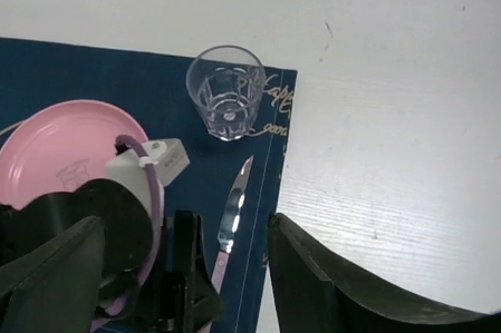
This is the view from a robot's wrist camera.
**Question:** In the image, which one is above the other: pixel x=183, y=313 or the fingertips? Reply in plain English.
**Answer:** In the image, the fingertips are above pixel x=183, y=313.

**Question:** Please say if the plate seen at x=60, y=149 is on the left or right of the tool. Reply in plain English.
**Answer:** Left.

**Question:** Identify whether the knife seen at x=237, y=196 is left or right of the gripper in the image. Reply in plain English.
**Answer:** Easy: right.

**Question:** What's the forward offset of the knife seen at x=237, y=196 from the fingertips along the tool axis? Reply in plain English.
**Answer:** Looks like 217 millimetres.

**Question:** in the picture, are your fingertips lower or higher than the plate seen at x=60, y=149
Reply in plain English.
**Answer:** In the picture, the fingertips appear lower than the plate seen at x=60, y=149.

